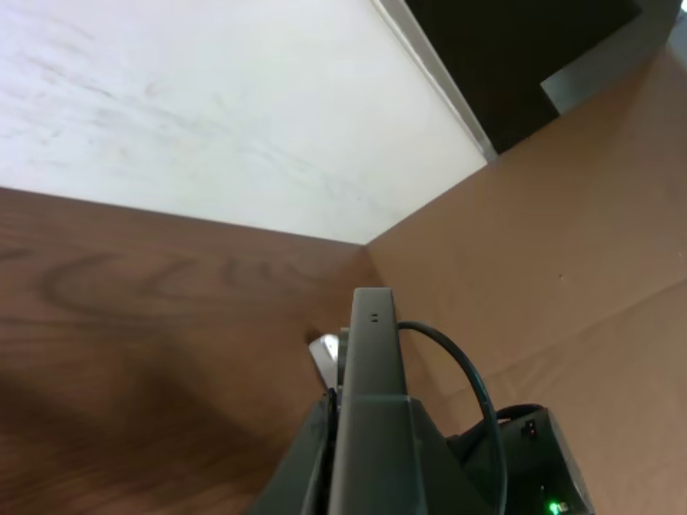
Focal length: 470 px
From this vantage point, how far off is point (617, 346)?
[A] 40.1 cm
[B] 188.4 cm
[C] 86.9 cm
C

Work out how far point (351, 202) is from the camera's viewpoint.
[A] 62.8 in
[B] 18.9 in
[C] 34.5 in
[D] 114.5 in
C

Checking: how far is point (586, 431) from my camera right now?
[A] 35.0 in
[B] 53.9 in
A

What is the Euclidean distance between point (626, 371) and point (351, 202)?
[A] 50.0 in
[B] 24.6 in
B

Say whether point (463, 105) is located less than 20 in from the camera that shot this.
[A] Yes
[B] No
B

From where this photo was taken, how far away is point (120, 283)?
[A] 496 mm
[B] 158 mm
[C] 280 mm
A

